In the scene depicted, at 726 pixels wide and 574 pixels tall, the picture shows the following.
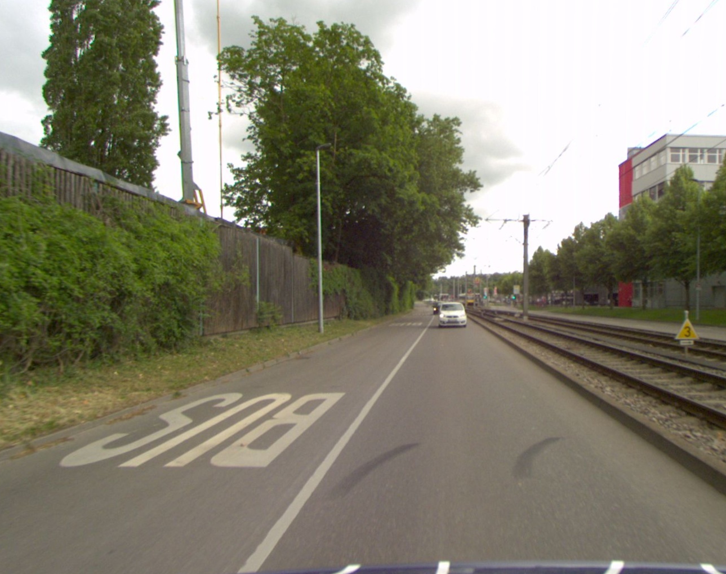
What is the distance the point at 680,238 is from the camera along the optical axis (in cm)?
4242

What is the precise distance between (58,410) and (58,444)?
3.90 ft

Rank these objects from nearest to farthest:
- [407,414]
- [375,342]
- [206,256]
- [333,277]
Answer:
1. [407,414]
2. [206,256]
3. [375,342]
4. [333,277]

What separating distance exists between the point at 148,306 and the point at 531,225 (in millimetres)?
29100

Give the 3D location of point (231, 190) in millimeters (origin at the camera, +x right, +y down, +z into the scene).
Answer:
(-9605, -7293, 41958)

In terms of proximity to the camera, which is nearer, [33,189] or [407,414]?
[407,414]

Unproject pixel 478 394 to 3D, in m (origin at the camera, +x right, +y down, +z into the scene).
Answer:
(2.14, 1.94, 8.98)

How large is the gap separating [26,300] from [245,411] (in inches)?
130

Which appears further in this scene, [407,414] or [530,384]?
[530,384]

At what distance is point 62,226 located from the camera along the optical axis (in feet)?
29.9

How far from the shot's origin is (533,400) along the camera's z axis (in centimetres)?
811

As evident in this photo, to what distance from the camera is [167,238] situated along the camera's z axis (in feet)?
37.2

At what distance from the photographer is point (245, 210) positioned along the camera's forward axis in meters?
41.3

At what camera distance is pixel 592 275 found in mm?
60750

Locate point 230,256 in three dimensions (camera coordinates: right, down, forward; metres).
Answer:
(-3.61, -0.84, 15.59)

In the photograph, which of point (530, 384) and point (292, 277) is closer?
point (530, 384)

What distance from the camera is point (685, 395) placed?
7865 millimetres

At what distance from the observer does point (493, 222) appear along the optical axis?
3516 cm

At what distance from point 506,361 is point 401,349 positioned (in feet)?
15.7

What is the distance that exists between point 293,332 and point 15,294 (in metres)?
13.4

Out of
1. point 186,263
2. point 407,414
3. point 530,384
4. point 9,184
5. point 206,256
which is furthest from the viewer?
point 206,256

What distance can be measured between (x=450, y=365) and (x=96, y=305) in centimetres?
782

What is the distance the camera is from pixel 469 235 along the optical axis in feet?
142
